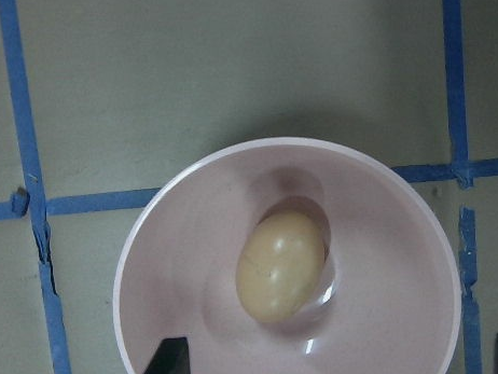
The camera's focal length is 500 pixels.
Would the pink bowl @ column 362, row 357 mostly fit inside a crop of the image's right half? yes
A puck slides from the pink bowl @ column 362, row 357 horizontally toward the right border of the image. Will it go over the image's central vertical line? no
